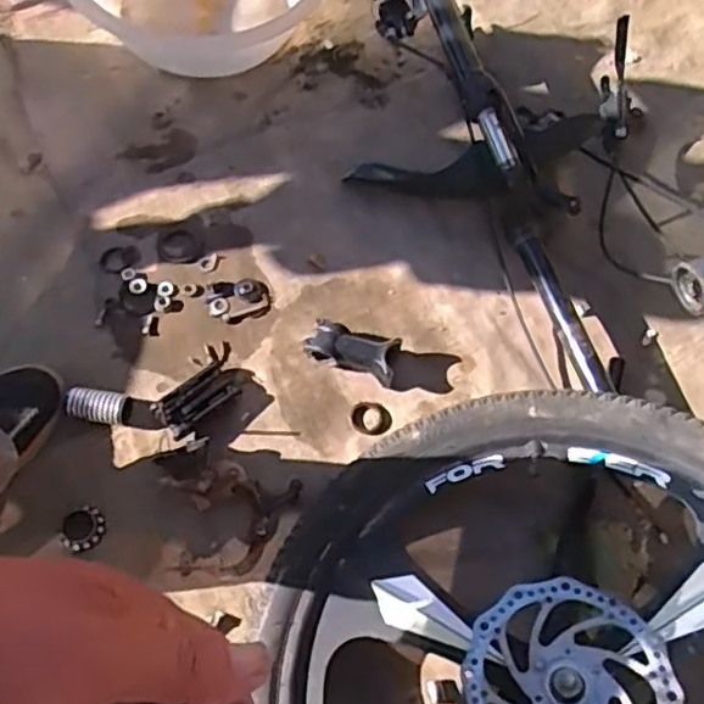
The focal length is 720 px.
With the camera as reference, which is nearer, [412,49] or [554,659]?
[554,659]

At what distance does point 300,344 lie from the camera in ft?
2.602

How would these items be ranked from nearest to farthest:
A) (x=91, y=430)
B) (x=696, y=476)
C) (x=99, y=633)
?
1. (x=99, y=633)
2. (x=696, y=476)
3. (x=91, y=430)

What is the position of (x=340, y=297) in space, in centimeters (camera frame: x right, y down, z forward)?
(-1.3, -6.2, 82.7)

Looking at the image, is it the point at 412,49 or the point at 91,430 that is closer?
the point at 91,430

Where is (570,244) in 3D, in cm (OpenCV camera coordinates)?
(25.9, -12.8, 85.6)

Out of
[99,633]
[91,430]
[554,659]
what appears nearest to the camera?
[99,633]

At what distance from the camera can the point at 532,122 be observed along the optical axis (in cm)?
85.2

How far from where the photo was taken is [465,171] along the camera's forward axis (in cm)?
82.6

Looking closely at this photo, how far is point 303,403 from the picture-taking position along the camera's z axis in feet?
2.536

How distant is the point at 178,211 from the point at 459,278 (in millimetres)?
339

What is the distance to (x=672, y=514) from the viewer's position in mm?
747

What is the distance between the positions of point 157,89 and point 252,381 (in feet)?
1.325

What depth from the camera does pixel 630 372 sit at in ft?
2.669

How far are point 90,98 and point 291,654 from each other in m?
0.688

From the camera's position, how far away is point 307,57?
945mm

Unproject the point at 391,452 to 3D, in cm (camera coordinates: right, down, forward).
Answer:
(3.8, 9.7, 69.9)

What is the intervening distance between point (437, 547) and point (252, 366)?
27.2 centimetres

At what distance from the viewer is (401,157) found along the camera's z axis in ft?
2.961

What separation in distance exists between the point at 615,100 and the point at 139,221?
0.595 m

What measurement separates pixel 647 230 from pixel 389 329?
0.342m

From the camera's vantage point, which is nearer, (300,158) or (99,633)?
(99,633)

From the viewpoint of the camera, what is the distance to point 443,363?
80.2 centimetres
